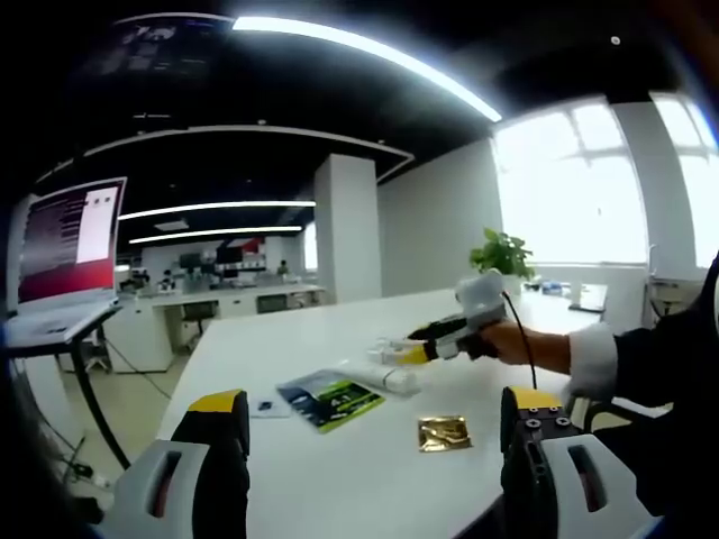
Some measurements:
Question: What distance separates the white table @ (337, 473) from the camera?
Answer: 18.3 centimeters

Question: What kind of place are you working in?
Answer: An open-plan office

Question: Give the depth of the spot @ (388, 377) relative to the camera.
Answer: 35.9 centimeters

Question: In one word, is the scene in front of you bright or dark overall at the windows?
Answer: Bright

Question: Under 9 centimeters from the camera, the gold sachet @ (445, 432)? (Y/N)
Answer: N

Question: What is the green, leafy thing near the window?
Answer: It is a leafy green plant.

